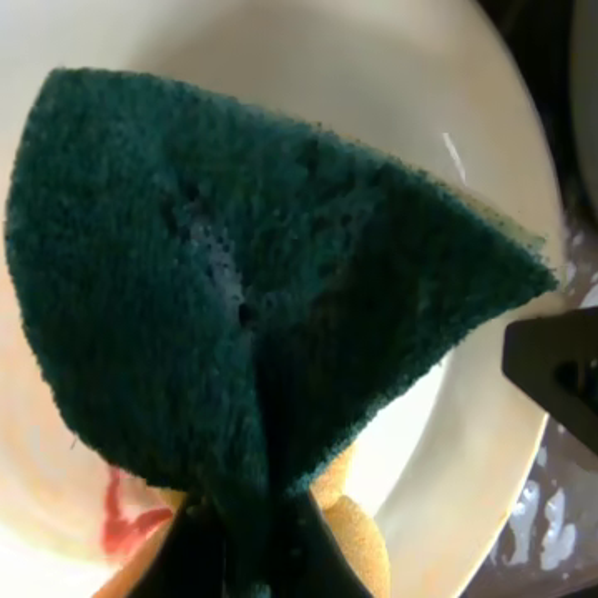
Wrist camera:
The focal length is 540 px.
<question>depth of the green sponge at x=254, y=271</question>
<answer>Approximately 8 centimeters.</answer>
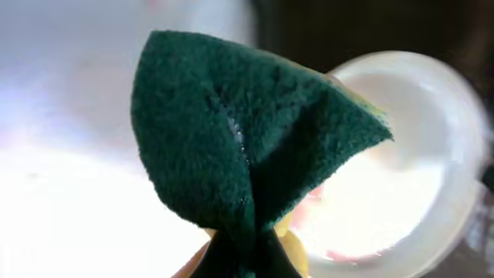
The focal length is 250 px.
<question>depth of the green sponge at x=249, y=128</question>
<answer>Approximately 9 centimeters.</answer>
